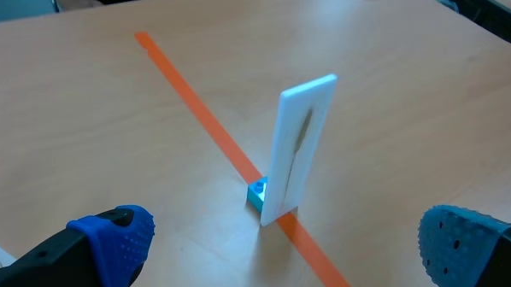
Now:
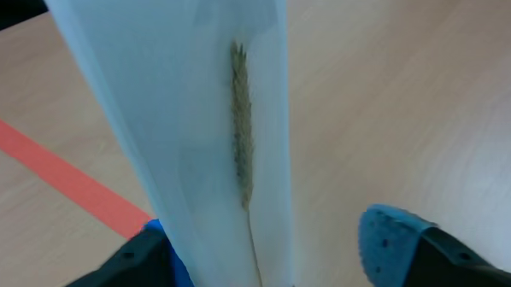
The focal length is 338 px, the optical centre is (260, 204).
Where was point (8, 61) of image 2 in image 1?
[178, 22]
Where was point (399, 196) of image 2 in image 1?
[369, 190]
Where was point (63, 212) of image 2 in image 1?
[197, 129]
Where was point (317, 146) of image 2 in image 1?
[340, 149]
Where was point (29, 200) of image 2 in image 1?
[180, 116]
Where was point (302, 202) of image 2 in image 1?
[318, 173]
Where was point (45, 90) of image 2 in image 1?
[198, 53]
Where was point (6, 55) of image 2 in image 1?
[178, 17]
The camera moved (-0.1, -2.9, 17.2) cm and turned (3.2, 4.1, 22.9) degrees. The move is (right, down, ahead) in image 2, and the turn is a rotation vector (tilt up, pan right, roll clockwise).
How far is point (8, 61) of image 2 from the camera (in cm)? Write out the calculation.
Same point in image 1: (178, 22)
Lens distortion: small
Corrected for the turn = (178, 22) rotated by (-3.2, -4.1, -22.9) degrees = (93, 91)
Shift in x = 93 - 8 = 85 px
Pixels from centre = 93 - 260 = -167 px
Depth = (focal length × move right - pixels from centre × move ahead) / shift = (338 × (-0.1) - (-167) × 17.2) / 85 = (-33.8 - (-2872.4)) / 85 = 2838.6 / 85 = 33.4 cm
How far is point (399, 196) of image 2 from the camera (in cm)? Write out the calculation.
Same point in image 1: (369, 190)
Lens distortion: small
Corrected for the turn = (369, 190) rotated by (-3.2, -4.1, -22.9) degrees = (333, 173)
Shift in x = 333 - 399 = -66 px
Pixels from centre = 333 - 260 = 73 px
Depth = (focal length × move right - pixels from centre × move ahead) / shift = (338 × (-0.1) - 73 × 17.2) / (-66) = (-33.8 - 1255.6) / (-66) = -1289.4 / (-66) = 19.5 cm
